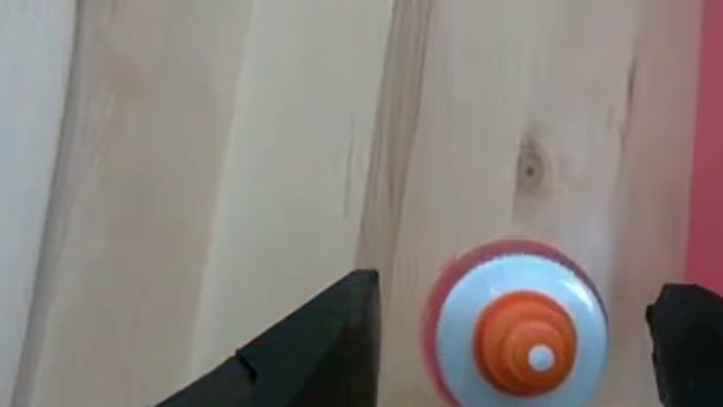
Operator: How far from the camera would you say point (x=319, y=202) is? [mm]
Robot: about 210 millimeters
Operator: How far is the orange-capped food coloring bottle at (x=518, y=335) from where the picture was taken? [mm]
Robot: about 108 millimeters
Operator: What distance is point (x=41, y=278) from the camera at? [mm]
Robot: about 220 millimeters
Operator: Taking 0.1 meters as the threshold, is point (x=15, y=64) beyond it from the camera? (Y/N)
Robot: Y
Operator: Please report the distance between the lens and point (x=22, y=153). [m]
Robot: about 0.225 meters
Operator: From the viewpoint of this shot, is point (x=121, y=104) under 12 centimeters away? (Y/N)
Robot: N
